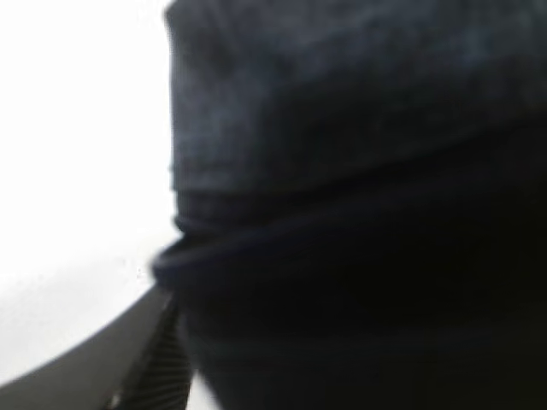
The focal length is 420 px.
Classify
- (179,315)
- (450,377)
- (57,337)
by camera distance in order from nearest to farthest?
(450,377)
(179,315)
(57,337)

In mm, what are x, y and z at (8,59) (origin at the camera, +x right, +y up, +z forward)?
(-126, 62, 200)

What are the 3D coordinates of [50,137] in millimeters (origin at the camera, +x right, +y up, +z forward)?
(-99, 23, 186)

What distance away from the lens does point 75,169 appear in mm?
181

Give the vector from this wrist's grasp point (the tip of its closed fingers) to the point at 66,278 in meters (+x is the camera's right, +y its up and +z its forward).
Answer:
(-0.081, -0.009, 0.046)

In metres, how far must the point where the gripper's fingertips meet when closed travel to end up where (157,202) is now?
0.074

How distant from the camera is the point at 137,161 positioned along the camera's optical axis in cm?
18.0

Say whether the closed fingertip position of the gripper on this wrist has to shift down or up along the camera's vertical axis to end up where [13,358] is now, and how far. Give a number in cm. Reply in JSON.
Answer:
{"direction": "down", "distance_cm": 3.8}

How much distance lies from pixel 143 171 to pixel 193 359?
0.309 ft

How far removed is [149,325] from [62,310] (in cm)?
10.4

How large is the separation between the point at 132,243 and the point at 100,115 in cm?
6.2

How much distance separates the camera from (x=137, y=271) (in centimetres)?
16.5

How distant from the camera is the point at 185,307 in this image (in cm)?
9.9

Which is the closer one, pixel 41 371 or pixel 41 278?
pixel 41 371

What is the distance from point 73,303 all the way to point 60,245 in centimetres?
2.4

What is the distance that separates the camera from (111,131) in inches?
7.30

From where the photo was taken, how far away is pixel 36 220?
0.574 feet

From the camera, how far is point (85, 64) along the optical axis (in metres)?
0.197

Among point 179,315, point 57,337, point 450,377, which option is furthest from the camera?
point 57,337

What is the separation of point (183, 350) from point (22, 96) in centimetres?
15.7

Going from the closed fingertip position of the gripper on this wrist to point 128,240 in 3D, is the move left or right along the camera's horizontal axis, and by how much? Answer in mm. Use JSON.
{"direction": "left", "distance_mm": 58}

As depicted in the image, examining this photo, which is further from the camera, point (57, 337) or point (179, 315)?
point (57, 337)

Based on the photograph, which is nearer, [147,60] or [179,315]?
[179,315]

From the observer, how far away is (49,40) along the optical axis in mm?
202

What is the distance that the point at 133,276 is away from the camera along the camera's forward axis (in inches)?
6.50

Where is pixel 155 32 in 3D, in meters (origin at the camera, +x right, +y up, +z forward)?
(-0.057, 0.074, 0.201)

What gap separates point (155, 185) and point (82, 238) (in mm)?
36
